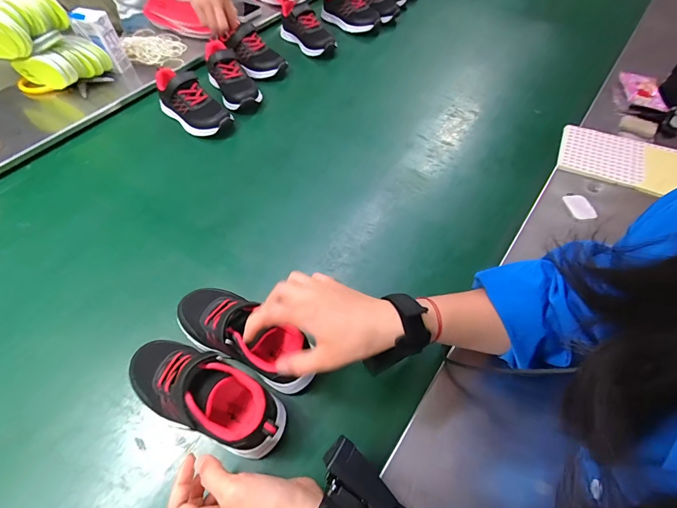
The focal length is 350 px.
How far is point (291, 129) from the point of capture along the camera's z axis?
648mm

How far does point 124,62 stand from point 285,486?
886 millimetres

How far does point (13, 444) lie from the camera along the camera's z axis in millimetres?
381

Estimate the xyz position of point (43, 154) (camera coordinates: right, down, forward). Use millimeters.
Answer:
(-550, -186, 650)

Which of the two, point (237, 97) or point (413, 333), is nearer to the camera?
point (413, 333)

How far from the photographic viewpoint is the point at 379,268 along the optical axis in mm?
507

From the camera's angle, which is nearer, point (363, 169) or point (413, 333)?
point (413, 333)

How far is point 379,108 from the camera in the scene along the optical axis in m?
0.71

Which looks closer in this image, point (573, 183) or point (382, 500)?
point (382, 500)

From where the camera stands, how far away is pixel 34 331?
0.46 metres

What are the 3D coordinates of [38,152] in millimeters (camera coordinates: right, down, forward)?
(-553, -187, 642)

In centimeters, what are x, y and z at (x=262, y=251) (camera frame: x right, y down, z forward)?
(-11.3, -0.3, 51.7)

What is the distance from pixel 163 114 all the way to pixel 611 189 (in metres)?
0.81

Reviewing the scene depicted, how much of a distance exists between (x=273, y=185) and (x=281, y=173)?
1.12 inches

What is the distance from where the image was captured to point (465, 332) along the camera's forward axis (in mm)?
350

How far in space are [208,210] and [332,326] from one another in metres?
0.33

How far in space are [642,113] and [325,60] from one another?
0.63m

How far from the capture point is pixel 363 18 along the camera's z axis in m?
0.86

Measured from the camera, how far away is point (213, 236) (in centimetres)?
52.3

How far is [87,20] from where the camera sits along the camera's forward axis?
690 millimetres

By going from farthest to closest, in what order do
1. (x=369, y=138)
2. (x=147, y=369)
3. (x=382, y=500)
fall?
(x=369, y=138), (x=147, y=369), (x=382, y=500)

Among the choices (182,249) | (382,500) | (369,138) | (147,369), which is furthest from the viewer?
(369,138)

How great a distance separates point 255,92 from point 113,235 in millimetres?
387
